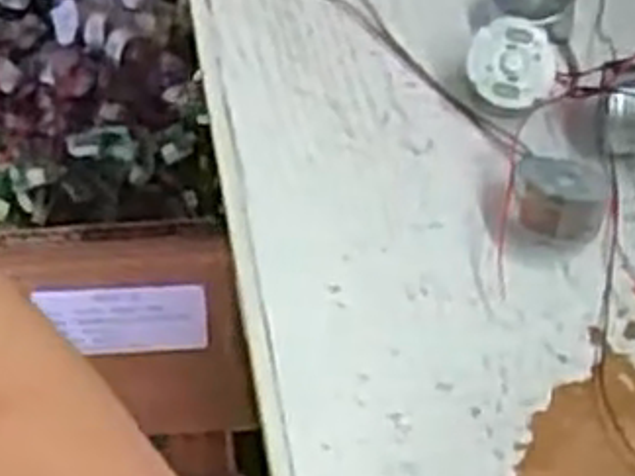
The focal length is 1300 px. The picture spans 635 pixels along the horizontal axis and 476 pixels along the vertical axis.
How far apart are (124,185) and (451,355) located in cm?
29.8

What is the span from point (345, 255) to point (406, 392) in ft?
0.135

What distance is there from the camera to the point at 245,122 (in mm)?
352

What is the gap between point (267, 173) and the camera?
13.45 inches

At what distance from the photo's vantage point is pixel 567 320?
0.309 metres

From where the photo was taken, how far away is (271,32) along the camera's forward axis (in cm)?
37.4

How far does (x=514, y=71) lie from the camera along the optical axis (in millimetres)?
339

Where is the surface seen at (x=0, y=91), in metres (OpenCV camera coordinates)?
(-0.158, -0.074, 0.657)

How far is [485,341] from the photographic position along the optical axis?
306 millimetres

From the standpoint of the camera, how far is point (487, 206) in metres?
0.330

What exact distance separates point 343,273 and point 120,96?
0.358 metres

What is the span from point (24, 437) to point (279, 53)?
16.1 centimetres

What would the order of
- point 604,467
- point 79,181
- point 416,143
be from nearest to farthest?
point 604,467, point 416,143, point 79,181

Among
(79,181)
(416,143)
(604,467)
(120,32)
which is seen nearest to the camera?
(604,467)

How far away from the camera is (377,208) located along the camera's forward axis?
13.06 inches

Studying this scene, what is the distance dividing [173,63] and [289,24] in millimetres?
287

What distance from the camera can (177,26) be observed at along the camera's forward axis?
26.58 inches

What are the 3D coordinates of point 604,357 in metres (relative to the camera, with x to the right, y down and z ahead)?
(0.067, 0.028, 0.302)

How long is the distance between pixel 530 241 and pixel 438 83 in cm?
6.0

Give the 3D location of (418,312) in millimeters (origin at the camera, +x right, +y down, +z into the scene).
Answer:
(24, 18, 312)

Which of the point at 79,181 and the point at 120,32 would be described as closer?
the point at 79,181

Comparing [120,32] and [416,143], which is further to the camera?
[120,32]

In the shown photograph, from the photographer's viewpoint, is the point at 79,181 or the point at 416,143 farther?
the point at 79,181
